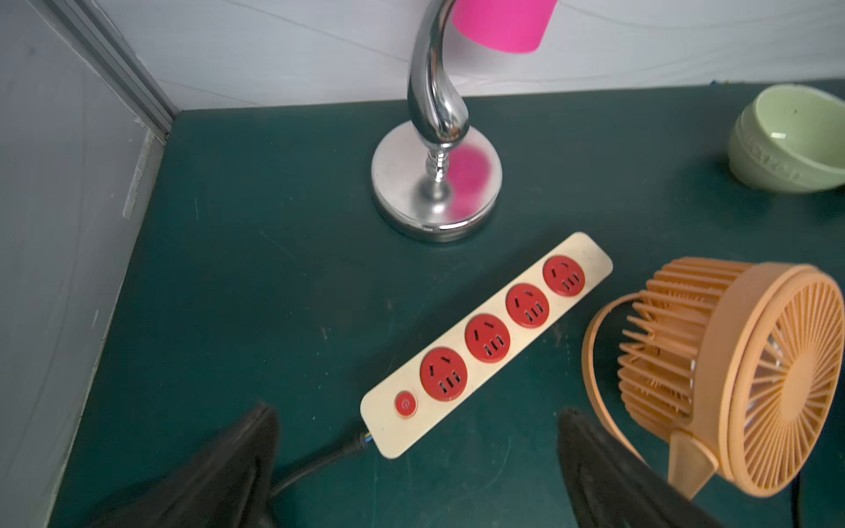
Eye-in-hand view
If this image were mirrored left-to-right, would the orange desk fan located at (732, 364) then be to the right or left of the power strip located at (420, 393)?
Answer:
Left
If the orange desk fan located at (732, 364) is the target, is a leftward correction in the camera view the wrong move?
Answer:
Yes
